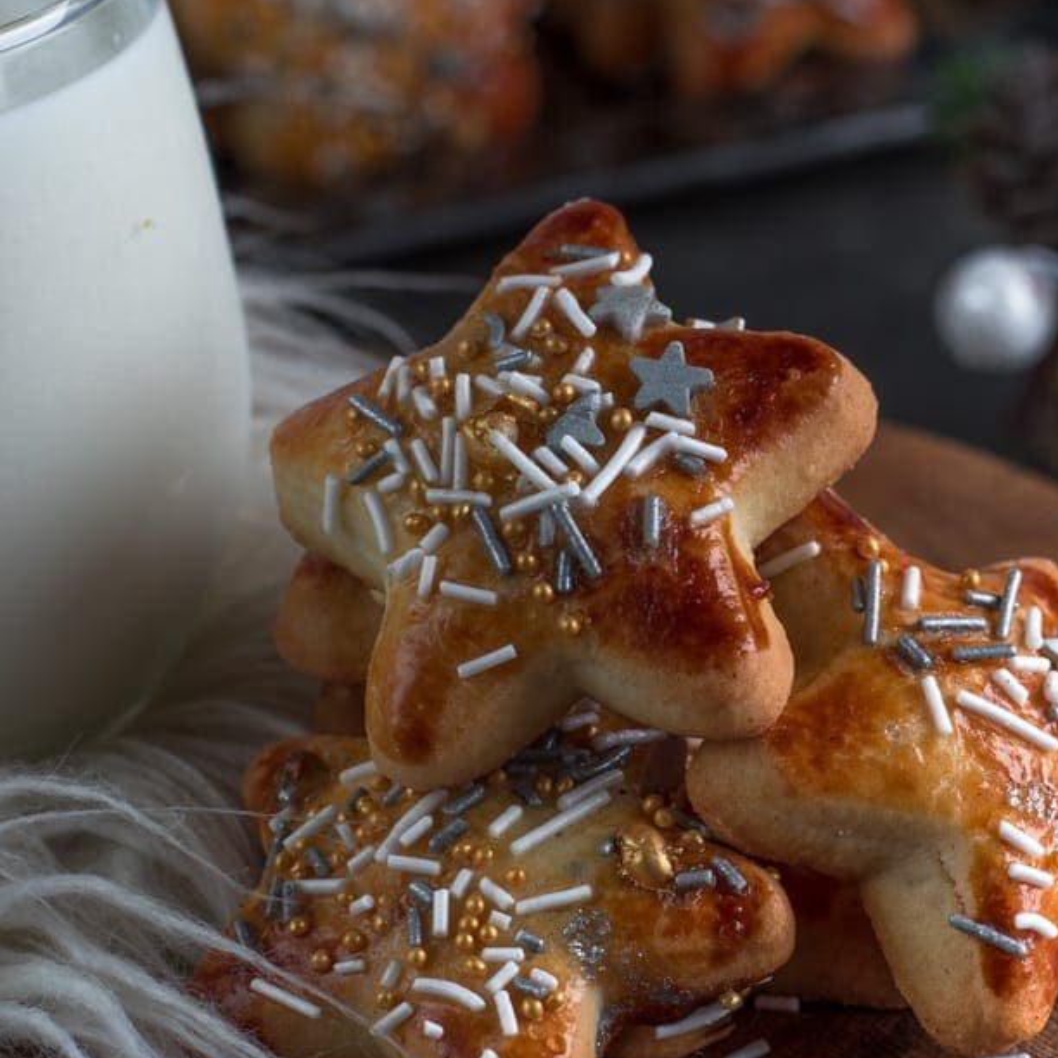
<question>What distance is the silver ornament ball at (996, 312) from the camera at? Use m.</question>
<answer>~0.638 metres</answer>
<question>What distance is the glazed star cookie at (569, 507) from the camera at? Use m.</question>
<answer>~0.452 metres</answer>
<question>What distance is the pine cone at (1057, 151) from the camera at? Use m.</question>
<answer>~0.682 metres</answer>
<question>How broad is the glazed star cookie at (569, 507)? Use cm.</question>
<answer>~7.5 centimetres</answer>
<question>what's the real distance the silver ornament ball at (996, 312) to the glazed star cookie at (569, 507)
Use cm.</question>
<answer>~20.3 centimetres</answer>
